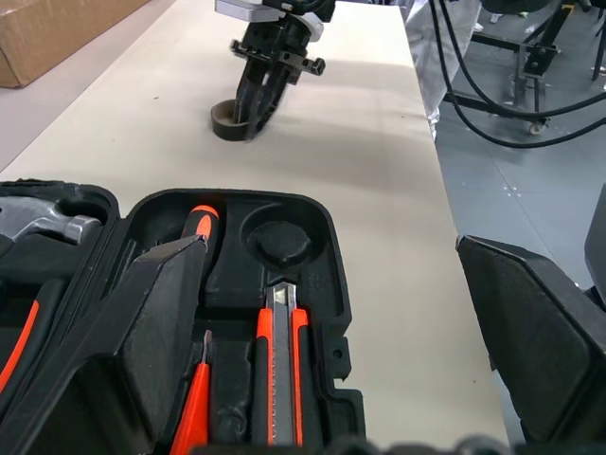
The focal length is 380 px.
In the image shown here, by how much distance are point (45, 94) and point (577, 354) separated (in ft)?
1.62

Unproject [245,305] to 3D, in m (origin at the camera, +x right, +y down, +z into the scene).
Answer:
(-0.035, 0.045, 0.222)

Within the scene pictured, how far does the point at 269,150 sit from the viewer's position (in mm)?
353

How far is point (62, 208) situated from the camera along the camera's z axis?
0.835 feet

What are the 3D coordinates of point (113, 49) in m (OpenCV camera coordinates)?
(-0.245, -0.229, 0.476)

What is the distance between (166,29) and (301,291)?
1.558 feet

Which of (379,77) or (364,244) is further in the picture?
(379,77)

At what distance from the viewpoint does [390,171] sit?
342mm

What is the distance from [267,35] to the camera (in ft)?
1.04

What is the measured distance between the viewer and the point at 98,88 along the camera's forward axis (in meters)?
0.41

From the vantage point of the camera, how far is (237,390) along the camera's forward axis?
7.45 inches

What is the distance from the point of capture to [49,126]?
36.2 centimetres

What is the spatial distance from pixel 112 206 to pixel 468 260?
0.24 m

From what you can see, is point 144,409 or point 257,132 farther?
point 257,132

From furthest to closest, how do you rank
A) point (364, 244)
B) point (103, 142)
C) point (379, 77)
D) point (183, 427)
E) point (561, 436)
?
point (379, 77) > point (103, 142) > point (364, 244) > point (183, 427) > point (561, 436)

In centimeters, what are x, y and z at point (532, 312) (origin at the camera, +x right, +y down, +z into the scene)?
(4.3, 1.6, 7.1)

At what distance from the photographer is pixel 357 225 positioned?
0.30 meters

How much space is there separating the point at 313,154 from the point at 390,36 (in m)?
0.31

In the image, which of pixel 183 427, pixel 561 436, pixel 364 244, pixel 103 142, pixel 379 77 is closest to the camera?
pixel 561 436

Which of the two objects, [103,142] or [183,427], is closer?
[183,427]

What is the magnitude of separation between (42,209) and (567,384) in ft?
0.95

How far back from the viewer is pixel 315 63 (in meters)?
0.34

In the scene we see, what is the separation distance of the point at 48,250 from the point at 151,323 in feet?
0.68
